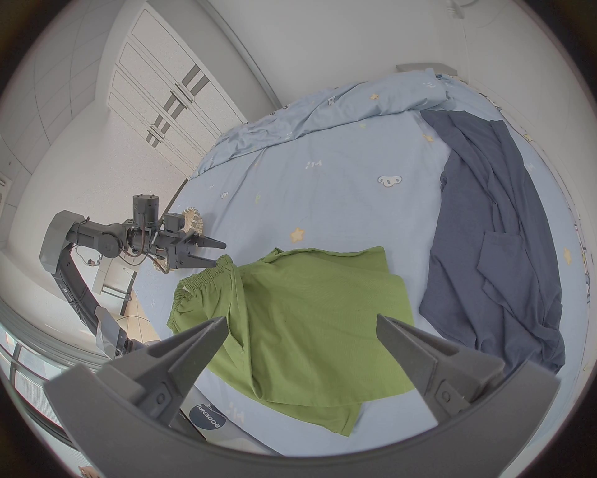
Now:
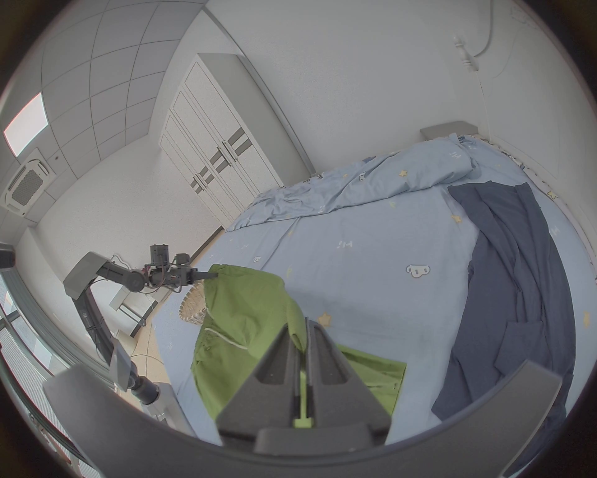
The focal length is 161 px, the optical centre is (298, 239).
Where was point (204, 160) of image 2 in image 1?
[157, 109]
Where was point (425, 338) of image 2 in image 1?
[402, 241]
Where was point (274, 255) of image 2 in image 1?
[242, 187]
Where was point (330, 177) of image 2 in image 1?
[296, 106]
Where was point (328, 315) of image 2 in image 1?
[300, 230]
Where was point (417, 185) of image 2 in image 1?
[389, 109]
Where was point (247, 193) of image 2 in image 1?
[208, 136]
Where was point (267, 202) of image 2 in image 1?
[230, 138]
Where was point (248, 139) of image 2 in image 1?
[205, 76]
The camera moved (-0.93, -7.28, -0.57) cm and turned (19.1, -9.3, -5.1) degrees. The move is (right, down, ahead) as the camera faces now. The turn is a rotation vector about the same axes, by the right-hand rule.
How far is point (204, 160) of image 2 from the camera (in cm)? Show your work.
Match in image 1: (157, 109)
Lens distortion: too large to triangulate
Depth ≈ 159.3 cm
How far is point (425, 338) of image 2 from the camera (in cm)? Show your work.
Match in image 1: (402, 241)
Lens distortion: too large to triangulate
Depth ≈ 20.0 cm
